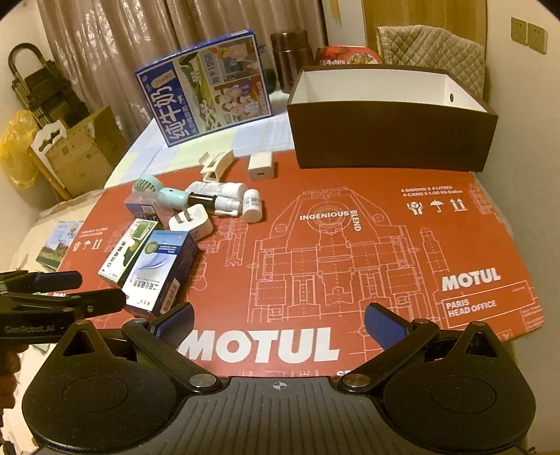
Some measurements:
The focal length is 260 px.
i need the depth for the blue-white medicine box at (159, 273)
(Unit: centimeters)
29.0
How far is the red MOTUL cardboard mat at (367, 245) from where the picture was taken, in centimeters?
31.1
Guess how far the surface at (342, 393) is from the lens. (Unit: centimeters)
5.3
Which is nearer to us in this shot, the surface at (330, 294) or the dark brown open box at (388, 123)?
surface at (330, 294)
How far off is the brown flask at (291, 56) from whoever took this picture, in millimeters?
591
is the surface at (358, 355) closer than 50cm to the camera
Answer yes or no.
Yes
